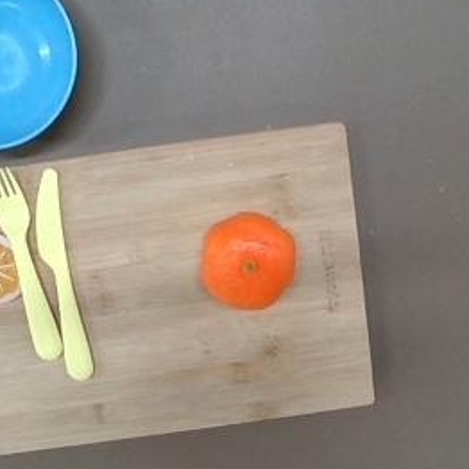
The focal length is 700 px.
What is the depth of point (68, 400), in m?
0.577
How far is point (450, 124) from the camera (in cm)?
56.3
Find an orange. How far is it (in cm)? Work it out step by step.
Pixel: (249, 251)
Edge pixels: (244, 308), (253, 212)
Apparent span = sqrt((253 - 244)^2 + (308 - 212)^2) = 96 px
True span: about 7.3 cm
Depth = focal length * true span / apparent span = 700 * 7.3 / 96 = 53.2 cm
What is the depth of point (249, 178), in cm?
55.0
